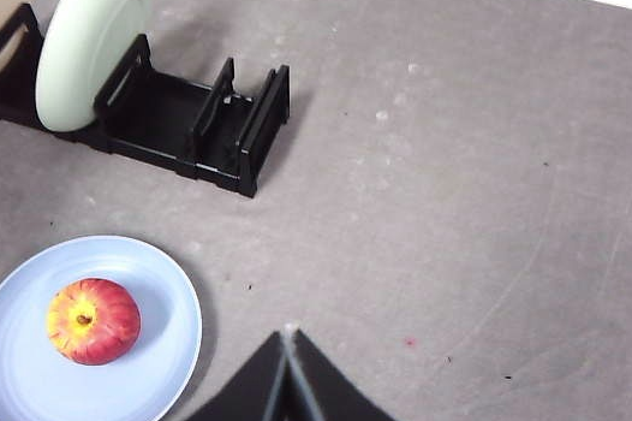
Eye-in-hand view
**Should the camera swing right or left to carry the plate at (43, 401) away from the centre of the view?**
Right

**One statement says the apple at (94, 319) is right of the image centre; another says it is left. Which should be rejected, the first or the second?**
The first

